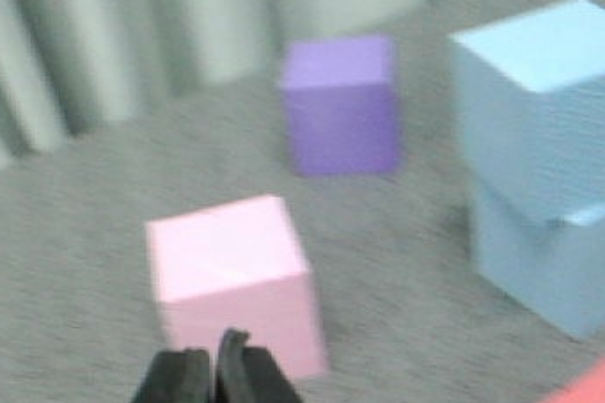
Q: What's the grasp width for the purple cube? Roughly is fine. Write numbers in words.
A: Sixty-one millimetres
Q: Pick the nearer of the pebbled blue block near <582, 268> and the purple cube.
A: The pebbled blue block
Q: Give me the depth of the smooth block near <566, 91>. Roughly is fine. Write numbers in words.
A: Three hundred sixteen millimetres
